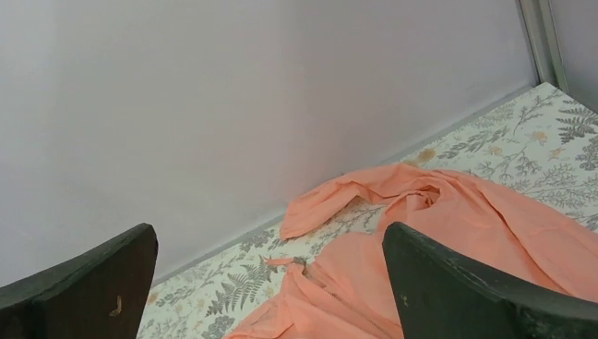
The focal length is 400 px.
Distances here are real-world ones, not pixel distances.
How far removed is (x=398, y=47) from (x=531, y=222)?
1.042 feet

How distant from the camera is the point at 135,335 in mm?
123

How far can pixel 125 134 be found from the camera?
25.93 inches

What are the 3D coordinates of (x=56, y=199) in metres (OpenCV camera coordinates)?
(-0.459, 0.056, 0.720)

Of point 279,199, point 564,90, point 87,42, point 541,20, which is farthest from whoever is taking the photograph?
point 279,199

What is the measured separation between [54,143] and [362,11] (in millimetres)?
544

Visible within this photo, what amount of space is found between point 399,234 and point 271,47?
1.699 ft

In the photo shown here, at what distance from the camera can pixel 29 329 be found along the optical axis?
0.224 ft

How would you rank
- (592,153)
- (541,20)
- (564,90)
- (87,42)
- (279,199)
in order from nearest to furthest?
(592,153), (87,42), (541,20), (564,90), (279,199)

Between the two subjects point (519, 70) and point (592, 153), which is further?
point (519, 70)

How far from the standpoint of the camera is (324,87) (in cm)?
65.3

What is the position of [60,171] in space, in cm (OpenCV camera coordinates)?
(-42.9, 0.3, 68.5)

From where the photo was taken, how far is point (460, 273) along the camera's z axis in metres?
0.094

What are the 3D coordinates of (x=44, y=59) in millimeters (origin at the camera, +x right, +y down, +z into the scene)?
(-380, -164, 572)

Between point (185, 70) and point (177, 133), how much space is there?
4.48 inches

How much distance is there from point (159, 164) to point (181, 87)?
159mm

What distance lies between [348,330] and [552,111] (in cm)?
43.1

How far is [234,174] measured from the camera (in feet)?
2.401

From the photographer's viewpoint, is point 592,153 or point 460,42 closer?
point 592,153

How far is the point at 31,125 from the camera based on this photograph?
2.066 ft

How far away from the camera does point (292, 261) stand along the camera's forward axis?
0.666m

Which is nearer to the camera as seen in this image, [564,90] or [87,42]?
[87,42]

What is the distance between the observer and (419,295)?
11.5 centimetres
